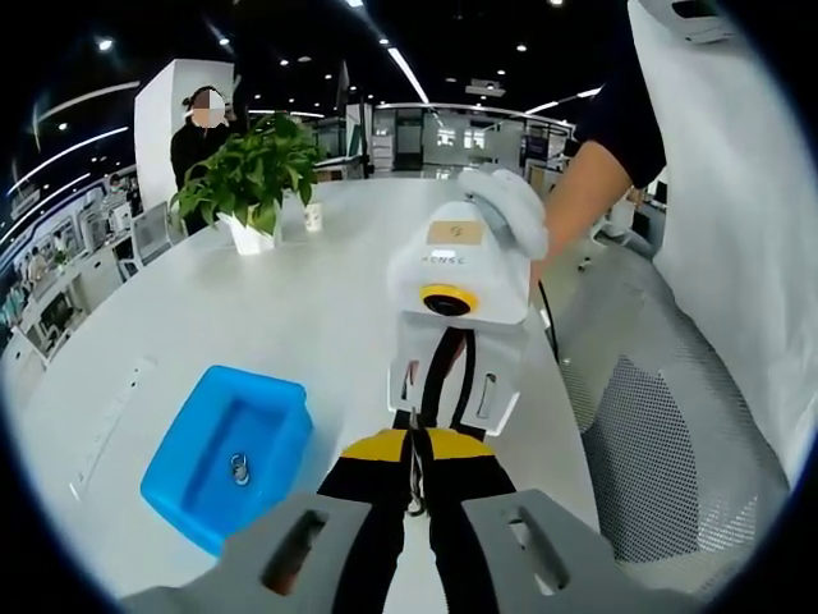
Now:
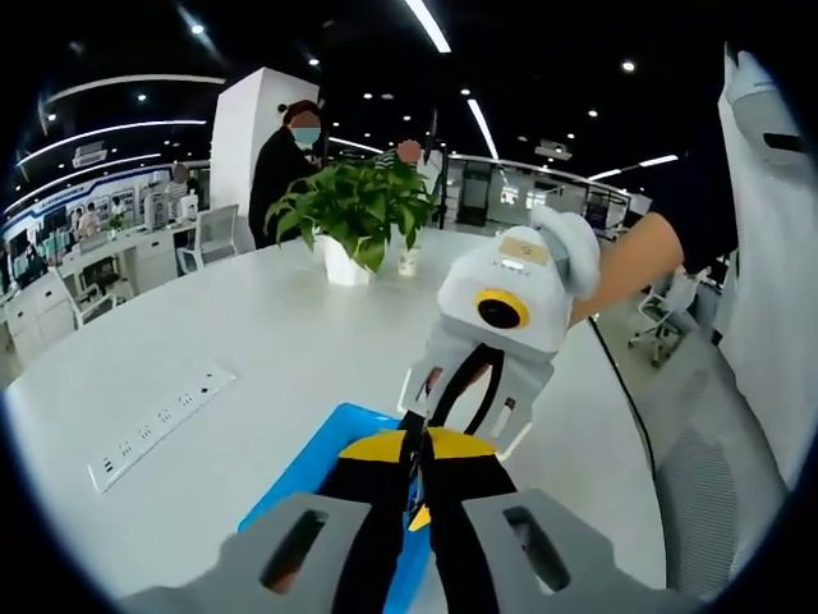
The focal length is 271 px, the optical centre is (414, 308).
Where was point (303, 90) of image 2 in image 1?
[218, 71]
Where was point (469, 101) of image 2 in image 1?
[390, 50]
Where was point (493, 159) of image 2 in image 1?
[424, 103]
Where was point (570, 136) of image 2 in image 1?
[501, 72]
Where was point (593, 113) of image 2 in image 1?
[522, 47]
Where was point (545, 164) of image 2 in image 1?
[478, 102]
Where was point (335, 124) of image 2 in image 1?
[257, 96]
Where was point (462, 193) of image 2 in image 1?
[395, 141]
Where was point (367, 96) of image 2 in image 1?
[283, 63]
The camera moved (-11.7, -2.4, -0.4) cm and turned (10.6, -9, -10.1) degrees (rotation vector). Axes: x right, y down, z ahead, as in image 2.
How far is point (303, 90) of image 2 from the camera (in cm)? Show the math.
Same point in image 1: (218, 71)
Lens distortion: too large to triangulate
Estimated depth: about 243.7 cm
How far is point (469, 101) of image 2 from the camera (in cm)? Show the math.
Same point in image 1: (390, 50)
Lens distortion: too large to triangulate
Estimated depth: about 321.0 cm
